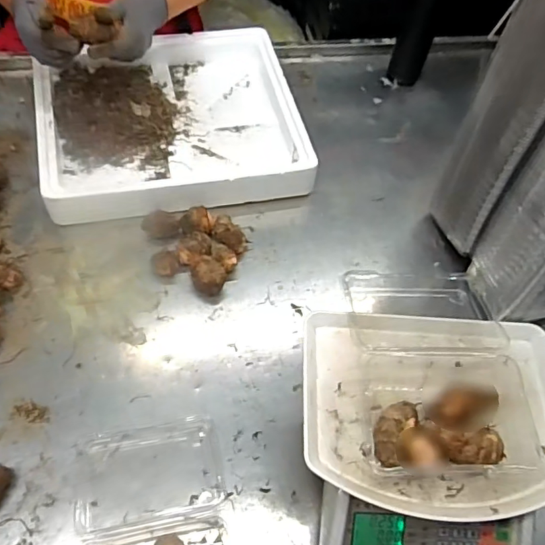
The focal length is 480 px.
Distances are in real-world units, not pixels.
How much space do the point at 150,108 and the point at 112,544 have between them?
2.389ft

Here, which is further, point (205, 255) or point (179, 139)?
point (179, 139)

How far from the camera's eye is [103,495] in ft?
1.760

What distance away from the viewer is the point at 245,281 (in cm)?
76.5

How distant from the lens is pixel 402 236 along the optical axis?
2.860ft

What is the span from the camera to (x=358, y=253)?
826 millimetres

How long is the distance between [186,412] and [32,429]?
7.87 inches

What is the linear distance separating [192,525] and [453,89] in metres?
1.035

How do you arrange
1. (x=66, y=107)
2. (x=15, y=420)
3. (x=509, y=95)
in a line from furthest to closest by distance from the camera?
(x=66, y=107) > (x=509, y=95) > (x=15, y=420)

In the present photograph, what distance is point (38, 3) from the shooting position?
2.653 ft

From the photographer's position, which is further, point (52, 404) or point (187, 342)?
point (187, 342)

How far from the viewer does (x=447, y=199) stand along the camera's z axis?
0.827m

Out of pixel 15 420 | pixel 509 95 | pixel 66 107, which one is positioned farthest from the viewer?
pixel 66 107

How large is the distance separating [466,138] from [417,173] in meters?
0.200

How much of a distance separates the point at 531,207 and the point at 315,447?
0.420 meters

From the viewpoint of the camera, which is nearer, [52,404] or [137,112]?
[52,404]

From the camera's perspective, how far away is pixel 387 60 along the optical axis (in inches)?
44.43

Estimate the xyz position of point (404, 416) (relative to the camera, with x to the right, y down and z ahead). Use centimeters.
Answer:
(13.7, 15.5, 49.4)

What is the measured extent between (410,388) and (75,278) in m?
0.501

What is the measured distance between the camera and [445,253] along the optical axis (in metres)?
0.834

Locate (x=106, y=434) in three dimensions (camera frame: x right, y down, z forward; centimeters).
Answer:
(-21.4, 21.1, 58.1)

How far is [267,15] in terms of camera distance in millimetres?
1379

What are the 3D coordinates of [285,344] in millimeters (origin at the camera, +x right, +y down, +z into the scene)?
(18, 113, 703)
